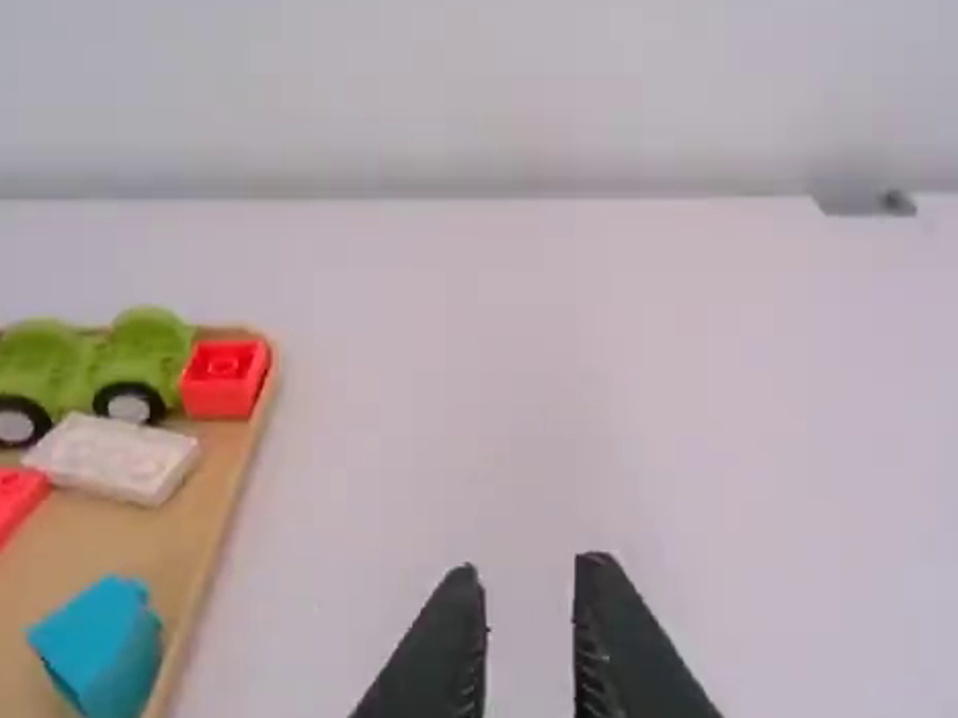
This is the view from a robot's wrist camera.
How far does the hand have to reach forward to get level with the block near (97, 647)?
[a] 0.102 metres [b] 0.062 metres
a
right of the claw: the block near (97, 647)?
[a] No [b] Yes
a
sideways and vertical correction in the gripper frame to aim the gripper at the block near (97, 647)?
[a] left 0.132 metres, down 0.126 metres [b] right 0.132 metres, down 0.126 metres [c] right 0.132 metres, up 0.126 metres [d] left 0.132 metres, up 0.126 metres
a
